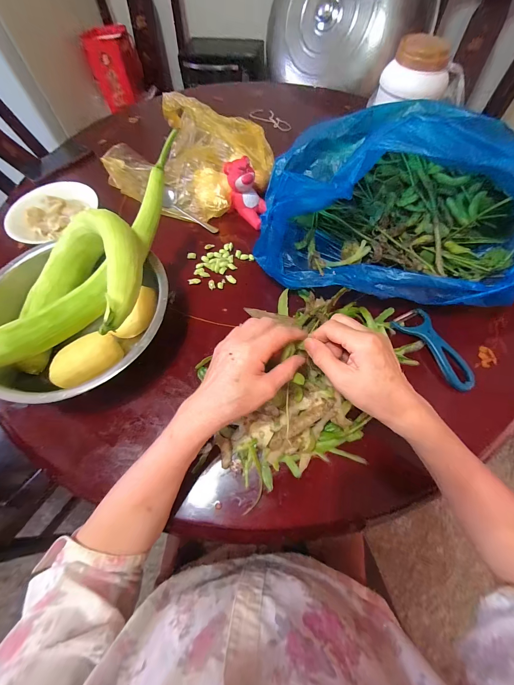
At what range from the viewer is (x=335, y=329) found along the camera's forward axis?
0.280 meters

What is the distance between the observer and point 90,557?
0.279 meters

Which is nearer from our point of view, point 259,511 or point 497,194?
point 259,511

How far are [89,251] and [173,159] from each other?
0.364 metres

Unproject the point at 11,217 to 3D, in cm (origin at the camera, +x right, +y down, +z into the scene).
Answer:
(-48.3, -24.7, 52.2)

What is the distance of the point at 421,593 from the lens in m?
0.854

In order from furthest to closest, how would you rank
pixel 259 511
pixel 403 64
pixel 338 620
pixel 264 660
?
1. pixel 403 64
2. pixel 259 511
3. pixel 338 620
4. pixel 264 660

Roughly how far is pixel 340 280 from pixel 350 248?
11.1 cm

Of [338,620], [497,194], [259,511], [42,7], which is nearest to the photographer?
[338,620]

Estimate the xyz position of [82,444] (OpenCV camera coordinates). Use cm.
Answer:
(-24.6, 14.4, 37.3)

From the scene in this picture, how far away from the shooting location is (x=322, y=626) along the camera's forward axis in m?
0.228

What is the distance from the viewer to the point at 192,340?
0.446 meters

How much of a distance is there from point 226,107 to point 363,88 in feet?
1.874

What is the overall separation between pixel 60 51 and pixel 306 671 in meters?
2.026

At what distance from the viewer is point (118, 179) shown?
1.935ft

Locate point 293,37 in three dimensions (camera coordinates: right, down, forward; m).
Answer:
(0.139, -1.175, 1.023)

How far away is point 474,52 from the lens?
3.575 feet

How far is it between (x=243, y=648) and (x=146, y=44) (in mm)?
2148

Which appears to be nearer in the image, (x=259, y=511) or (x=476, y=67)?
(x=259, y=511)

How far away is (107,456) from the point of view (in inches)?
14.48

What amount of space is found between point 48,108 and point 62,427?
59.37 inches

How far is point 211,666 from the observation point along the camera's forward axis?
0.199m

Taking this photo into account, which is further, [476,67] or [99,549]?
[476,67]
